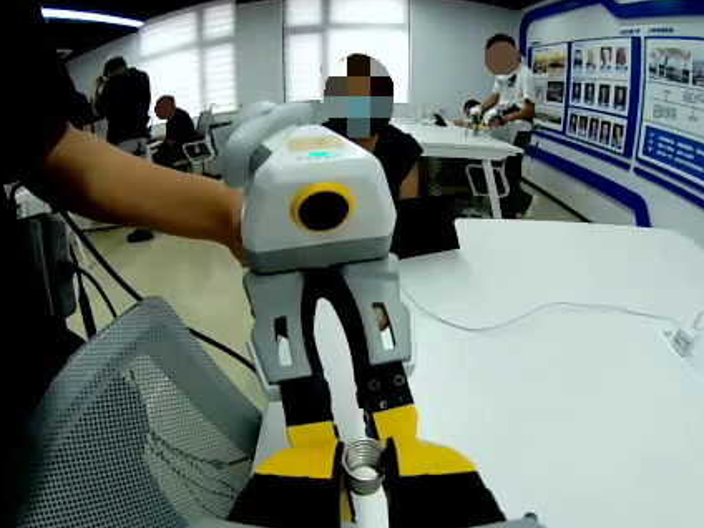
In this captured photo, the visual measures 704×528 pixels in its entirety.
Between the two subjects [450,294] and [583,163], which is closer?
[450,294]

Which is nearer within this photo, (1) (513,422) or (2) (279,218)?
(2) (279,218)

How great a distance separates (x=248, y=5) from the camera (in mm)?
3503

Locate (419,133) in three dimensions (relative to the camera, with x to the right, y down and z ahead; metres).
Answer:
(0.488, -0.966, 2.423)

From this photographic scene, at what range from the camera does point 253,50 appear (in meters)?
3.788

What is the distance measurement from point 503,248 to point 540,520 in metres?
0.545

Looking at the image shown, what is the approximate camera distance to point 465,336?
16.86 inches

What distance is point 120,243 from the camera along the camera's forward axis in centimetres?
278.7

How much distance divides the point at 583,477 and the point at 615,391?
0.456 ft

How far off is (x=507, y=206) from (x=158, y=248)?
2.849 metres

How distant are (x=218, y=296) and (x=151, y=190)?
1.867 meters

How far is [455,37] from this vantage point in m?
3.657

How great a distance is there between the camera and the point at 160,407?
0.793 ft

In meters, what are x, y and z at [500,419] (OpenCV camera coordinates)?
(0.150, 0.157, 0.307)

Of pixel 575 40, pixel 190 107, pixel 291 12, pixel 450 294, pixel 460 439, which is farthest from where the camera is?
pixel 190 107

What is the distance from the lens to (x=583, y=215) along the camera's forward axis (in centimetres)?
290.0

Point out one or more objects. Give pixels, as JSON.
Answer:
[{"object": "mesh chair", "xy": [112, 447]}]

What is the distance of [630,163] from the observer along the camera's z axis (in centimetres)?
210.2
